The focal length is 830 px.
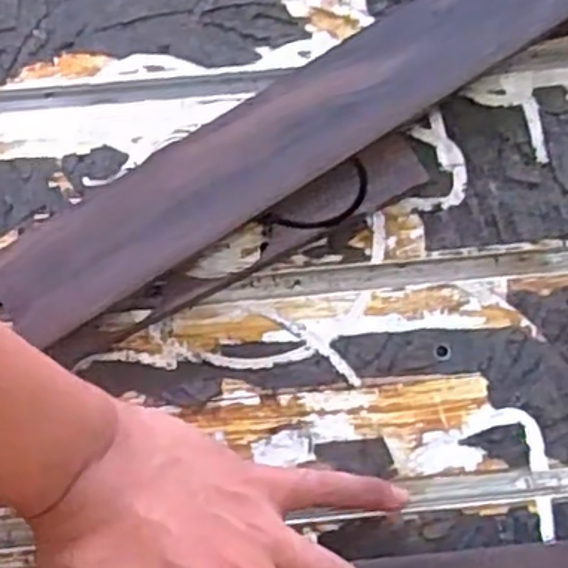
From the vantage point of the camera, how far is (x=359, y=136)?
0.382 meters

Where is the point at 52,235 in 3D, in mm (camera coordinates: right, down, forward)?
(-101, -21, 352)

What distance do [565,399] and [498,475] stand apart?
0.149ft

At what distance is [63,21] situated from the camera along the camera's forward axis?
0.398m

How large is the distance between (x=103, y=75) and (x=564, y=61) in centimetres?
22.6

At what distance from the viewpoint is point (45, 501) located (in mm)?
299

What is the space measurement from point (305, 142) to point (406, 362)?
109 mm

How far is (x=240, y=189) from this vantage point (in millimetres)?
364

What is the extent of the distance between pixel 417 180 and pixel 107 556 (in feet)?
0.696

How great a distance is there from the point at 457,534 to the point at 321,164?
0.173 meters

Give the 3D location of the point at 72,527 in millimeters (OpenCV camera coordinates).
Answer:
(-81, 93, 303)

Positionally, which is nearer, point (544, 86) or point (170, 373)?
point (170, 373)

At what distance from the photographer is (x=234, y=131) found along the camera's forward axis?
1.215 ft

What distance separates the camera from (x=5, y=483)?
0.941 ft

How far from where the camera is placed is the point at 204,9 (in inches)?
16.04

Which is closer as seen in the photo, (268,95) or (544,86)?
(268,95)

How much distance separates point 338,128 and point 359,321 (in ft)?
0.287

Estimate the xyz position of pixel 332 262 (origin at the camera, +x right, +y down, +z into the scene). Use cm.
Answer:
(2.1, -0.9, 39.0)

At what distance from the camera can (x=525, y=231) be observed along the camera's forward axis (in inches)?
15.83

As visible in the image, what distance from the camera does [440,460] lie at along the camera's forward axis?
374 millimetres
